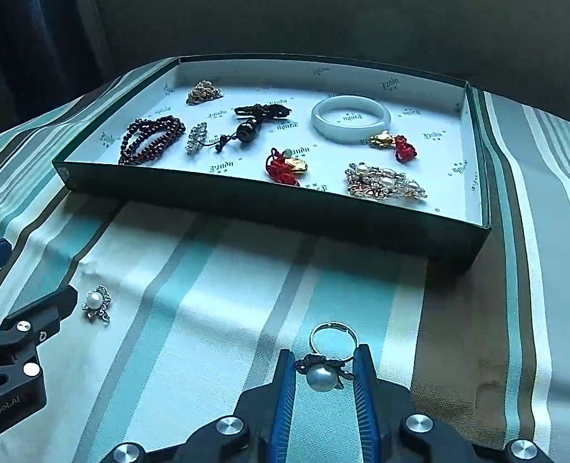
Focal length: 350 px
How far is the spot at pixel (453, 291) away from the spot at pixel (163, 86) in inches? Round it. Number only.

15

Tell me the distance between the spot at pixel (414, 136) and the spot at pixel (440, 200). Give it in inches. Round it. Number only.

3

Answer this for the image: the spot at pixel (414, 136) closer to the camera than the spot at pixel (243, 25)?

yes

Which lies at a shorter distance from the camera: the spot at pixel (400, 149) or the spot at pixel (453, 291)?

spot at pixel (453, 291)

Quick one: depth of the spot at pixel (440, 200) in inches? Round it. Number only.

9

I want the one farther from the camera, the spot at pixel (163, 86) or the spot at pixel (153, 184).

spot at pixel (163, 86)

